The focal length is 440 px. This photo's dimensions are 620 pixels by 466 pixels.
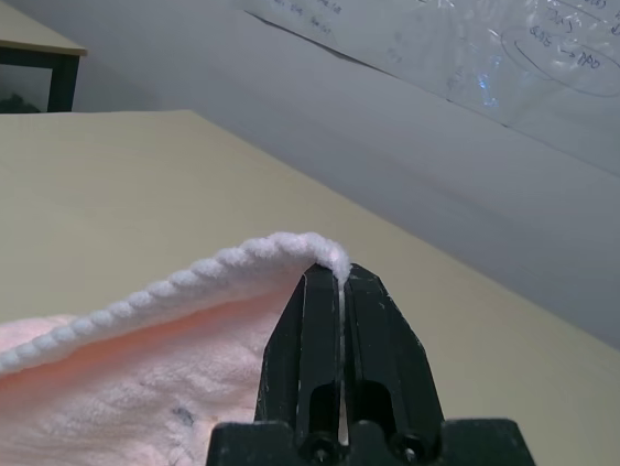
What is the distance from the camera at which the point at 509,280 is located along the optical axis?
4.036 feet

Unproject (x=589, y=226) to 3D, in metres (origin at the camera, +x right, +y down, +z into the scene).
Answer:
(0.707, -0.016, 1.125)

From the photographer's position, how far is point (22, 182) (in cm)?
55.1

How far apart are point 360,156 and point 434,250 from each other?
0.487 m

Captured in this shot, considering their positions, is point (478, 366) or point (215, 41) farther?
point (215, 41)

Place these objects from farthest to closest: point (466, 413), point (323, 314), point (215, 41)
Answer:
1. point (215, 41)
2. point (466, 413)
3. point (323, 314)

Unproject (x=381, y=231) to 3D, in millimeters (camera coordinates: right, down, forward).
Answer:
(147, -1, 914)

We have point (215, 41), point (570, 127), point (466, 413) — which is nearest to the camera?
point (466, 413)

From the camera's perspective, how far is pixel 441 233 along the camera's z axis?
50.38 inches

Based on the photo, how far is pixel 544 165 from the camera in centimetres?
113.6

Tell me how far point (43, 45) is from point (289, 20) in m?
0.699

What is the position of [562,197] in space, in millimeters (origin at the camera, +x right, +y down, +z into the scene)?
(644, -90, 1136)

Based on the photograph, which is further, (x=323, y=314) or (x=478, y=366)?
(x=478, y=366)

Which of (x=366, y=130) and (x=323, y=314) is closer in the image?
(x=323, y=314)

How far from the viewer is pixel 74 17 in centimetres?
173.6

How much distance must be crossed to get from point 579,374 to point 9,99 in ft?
8.434

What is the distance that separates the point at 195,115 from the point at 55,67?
1.490 ft

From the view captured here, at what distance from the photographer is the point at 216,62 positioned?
1.494 m

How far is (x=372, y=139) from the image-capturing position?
1308 millimetres

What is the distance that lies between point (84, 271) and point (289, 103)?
3.495 feet

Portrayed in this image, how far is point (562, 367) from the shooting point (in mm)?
721

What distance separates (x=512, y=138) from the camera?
1151 millimetres

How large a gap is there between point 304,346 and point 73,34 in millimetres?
2129
